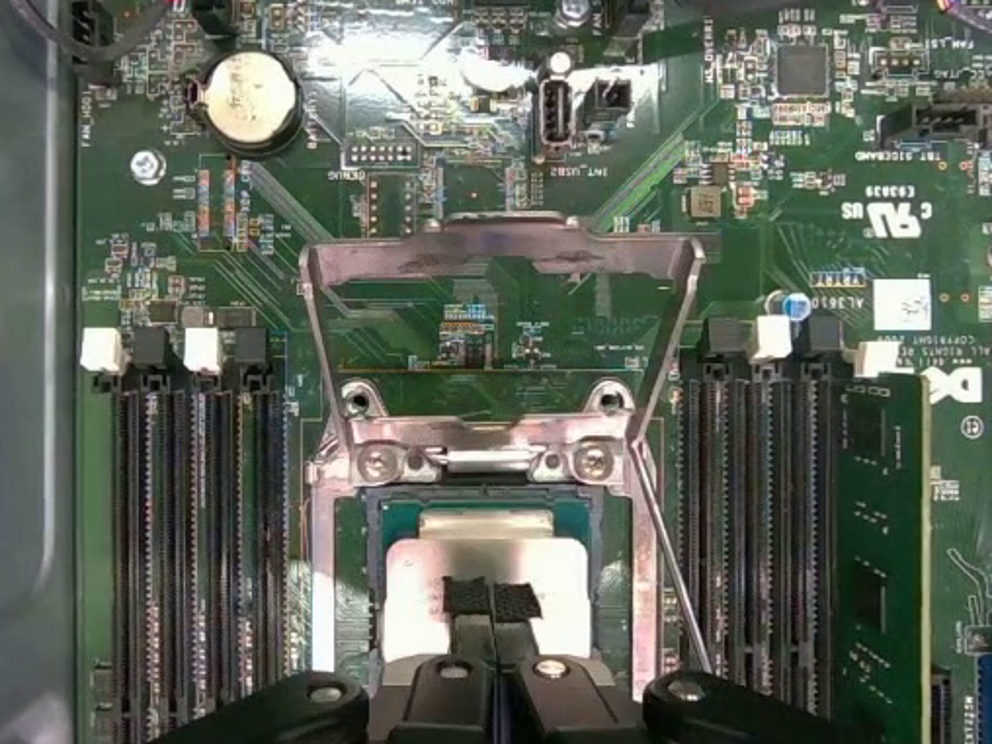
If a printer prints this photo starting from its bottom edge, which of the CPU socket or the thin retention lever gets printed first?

the thin retention lever

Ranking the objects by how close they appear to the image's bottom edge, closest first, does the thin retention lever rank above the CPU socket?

yes

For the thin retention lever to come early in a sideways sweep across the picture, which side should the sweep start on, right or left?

right

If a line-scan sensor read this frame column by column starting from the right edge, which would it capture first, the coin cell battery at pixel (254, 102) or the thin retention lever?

the thin retention lever

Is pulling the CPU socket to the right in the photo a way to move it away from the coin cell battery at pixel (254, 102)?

yes

